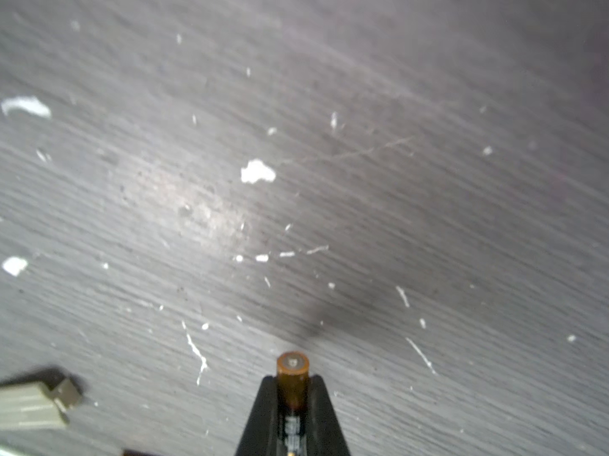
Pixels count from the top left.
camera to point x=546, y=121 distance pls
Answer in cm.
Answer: Roughly 8.2 cm.
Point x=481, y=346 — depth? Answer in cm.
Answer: Roughly 10.9 cm.
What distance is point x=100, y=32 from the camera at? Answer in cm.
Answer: Roughly 7.7 cm.
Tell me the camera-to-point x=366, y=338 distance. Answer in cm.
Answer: Roughly 11.1 cm.
